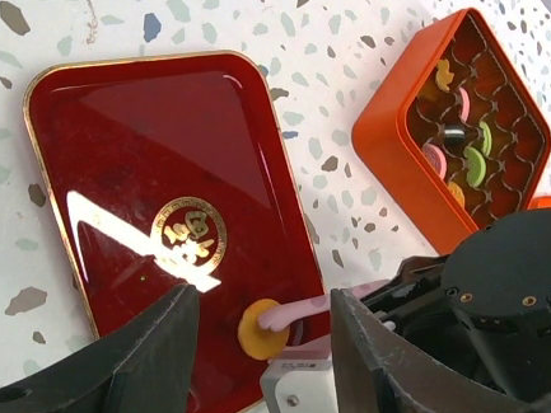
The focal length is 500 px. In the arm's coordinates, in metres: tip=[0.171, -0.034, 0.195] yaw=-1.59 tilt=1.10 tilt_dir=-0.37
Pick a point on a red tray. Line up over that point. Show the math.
Red tray: at (162, 146)
Going straight down, the gripper lands at: (100, 294)
Error right in the image: about 0.034 m
Error up in the image: about 0.098 m
Image right, in the arm's axes = (cos(yaw), sin(yaw)) = (cos(-1.59), sin(-1.59)) = (-0.019, -1.000)
Image up, in the arm's axes = (-sin(yaw), cos(yaw)) = (1.000, -0.019)
Move = error right * image right + error up * image up = 0.034 * (-0.019, -1.000) + 0.098 * (1.000, -0.019) = (0.097, -0.036) m
Target = tip + move = (0.171, -0.034) + (0.097, -0.036) = (0.268, -0.070) m
Distance to move = sqrt(0.097^2 + (-0.036)^2) = 0.103 m
Lined up before moving (within 0.02 m)? 0.103 >= 0.02, so no
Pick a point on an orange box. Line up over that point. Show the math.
Orange box: at (513, 174)
Going straight down, the gripper lands at: (100, 294)
Error right in the image: about 0.397 m
Error up in the image: about 0.124 m
Image right, in the arm's axes = (cos(yaw), sin(yaw)) = (cos(-1.59), sin(-1.59)) = (-0.019, -1.000)
Image up, in the arm's axes = (-sin(yaw), cos(yaw)) = (1.000, -0.019)
Move = error right * image right + error up * image up = 0.397 * (-0.019, -1.000) + 0.124 * (1.000, -0.019) = (0.116, -0.399) m
Target = tip + move = (0.171, -0.034) + (0.116, -0.399) = (0.287, -0.433) m
Distance to move = sqrt(0.116^2 + (-0.399)^2) = 0.416 m
Lined up before moving (within 0.02 m)? 0.416 >= 0.02, so no
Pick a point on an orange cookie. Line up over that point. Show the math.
Orange cookie: at (261, 343)
Going straight down, the gripper lands at: (100, 294)
Error right in the image: about 0.112 m
Error up in the image: about -0.035 m
Image right, in the arm's axes = (cos(yaw), sin(yaw)) = (cos(-1.59), sin(-1.59)) = (-0.019, -1.000)
Image up, in the arm's axes = (-sin(yaw), cos(yaw)) = (1.000, -0.019)
Move = error right * image right + error up * image up = 0.112 * (-0.019, -1.000) + (-0.035) * (1.000, -0.019) = (-0.037, -0.111) m
Target = tip + move = (0.171, -0.034) + (-0.037, -0.111) = (0.134, -0.145) m
Distance to move = sqrt((-0.037)^2 + (-0.111)^2) = 0.117 m
Lined up before moving (within 0.02 m)? 0.117 >= 0.02, so no
